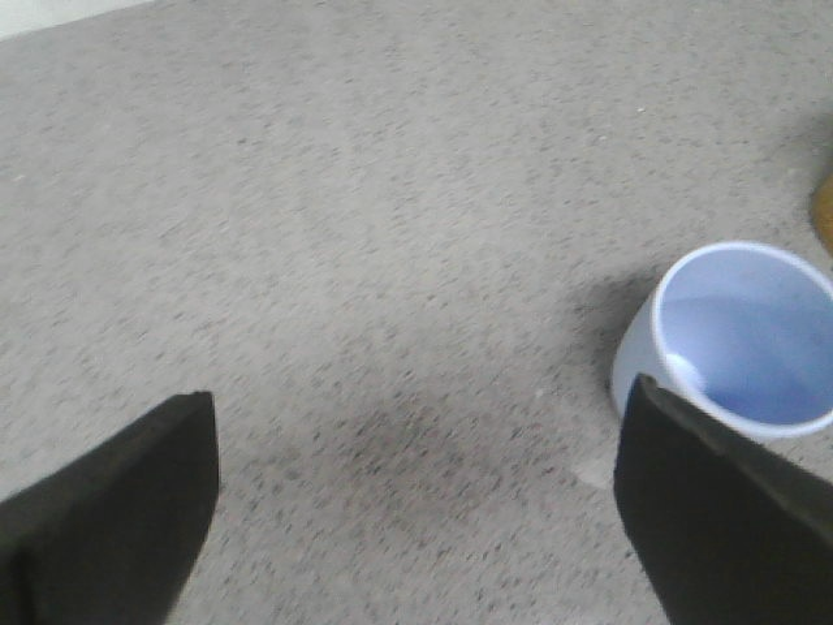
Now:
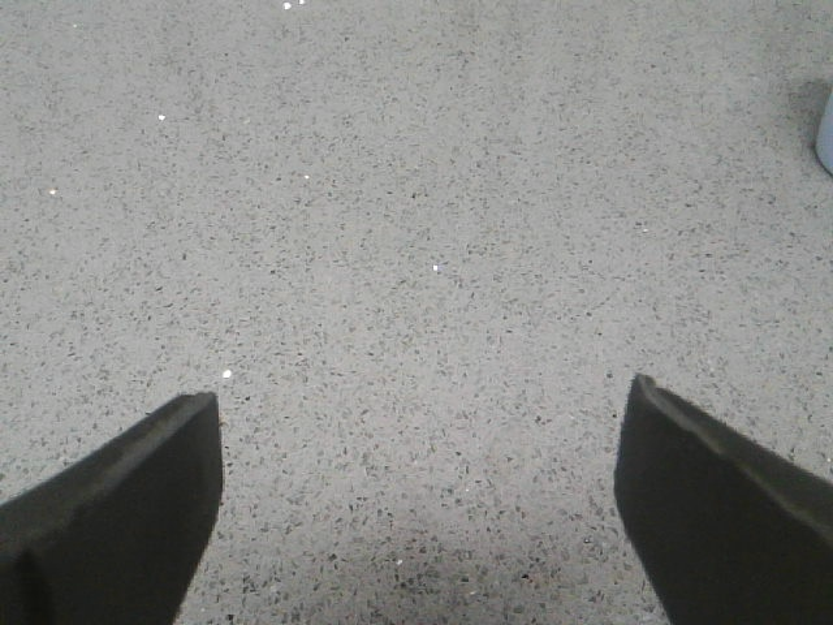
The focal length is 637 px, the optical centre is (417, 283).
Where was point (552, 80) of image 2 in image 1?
[321, 345]
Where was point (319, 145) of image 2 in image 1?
hidden
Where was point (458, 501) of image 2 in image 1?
out of view
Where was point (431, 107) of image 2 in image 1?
hidden
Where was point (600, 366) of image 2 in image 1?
out of view
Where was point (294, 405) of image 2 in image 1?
out of view
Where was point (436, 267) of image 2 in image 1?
out of view
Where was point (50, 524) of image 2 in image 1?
on the gripper
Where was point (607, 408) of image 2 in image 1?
out of view
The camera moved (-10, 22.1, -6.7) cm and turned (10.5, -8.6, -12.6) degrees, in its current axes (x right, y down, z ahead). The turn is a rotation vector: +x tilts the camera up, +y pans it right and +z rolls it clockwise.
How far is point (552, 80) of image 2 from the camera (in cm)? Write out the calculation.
Match in image 1: (321, 345)
Lens distortion: small
Corrected for the turn = (321, 345) rotated by (-10.5, 8.6, 12.6) degrees = (391, 451)
Disparity in y = 451 - 80 = 371 px
Pixels from centre = 451 - 283 = 168 px
Depth = (focal length · move down - pixels from centre · move ahead) / disparity = (637 · 22.1 - 168 · (-6.7)) / 371 = (14077.7 - (-1125.6)) / 371 = 15203.3 / 371 = 41.0 cm
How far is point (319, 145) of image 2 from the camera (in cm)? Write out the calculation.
Match in image 1: hidden, so can't triangulate
Estimated depth ≈ 38.2 cm
